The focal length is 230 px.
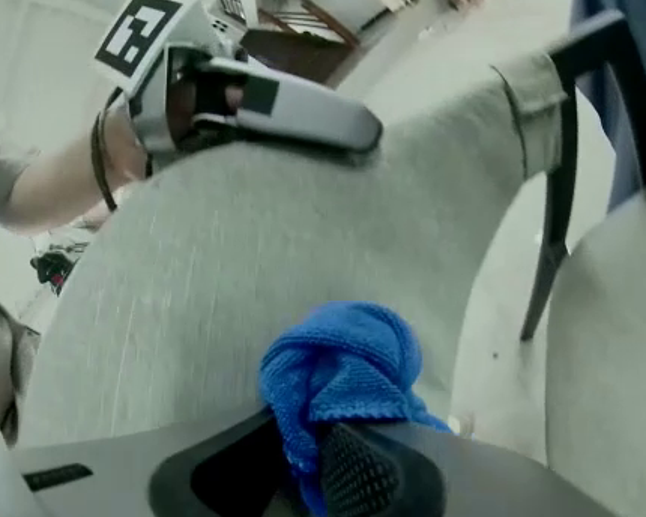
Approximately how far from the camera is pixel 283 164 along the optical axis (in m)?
0.127

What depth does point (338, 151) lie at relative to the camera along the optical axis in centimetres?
13.9

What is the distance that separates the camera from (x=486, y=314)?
2.023 feet

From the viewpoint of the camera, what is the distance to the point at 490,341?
1.846 ft

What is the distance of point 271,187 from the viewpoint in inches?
4.85

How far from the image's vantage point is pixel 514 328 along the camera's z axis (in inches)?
20.87

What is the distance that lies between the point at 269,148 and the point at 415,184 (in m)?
0.101

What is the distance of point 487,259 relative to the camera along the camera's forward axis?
2.314 ft

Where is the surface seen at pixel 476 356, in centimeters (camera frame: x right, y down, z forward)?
(46.2, 27.3, 56.8)

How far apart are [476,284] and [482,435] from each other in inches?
18.16

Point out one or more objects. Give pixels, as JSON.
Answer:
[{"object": "blue cloth", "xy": [340, 359]}]

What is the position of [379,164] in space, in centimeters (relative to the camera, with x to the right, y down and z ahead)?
(3.7, -6.3, 14.9)

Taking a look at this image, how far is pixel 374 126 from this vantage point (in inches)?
4.72
